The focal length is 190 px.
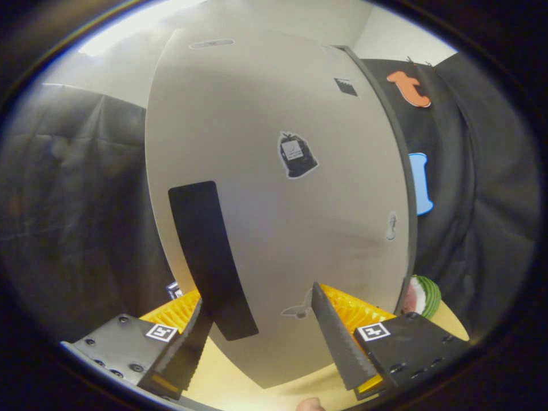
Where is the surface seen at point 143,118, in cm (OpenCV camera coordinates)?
(-65.3, -51.4, 67.1)

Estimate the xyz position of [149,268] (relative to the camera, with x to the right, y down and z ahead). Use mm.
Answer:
(-545, 311, 644)

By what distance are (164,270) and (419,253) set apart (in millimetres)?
1210

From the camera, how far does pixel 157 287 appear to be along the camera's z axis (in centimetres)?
64.5

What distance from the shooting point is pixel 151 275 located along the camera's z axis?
0.640m

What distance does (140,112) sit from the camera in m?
0.646

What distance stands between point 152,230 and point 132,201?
17.5 centimetres

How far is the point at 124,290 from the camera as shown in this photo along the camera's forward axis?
1.592 feet

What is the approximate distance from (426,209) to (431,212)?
0.037m

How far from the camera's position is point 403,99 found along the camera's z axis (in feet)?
1.780

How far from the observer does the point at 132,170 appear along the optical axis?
25.11 inches

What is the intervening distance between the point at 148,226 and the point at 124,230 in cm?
13.0

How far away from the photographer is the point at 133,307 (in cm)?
48.8

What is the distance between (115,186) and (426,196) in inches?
51.02

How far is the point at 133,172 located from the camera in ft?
2.102

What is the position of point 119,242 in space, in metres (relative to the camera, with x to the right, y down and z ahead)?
(-0.609, 0.160, 0.536)

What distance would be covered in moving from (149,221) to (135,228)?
0.300 ft

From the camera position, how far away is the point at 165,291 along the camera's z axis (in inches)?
26.73
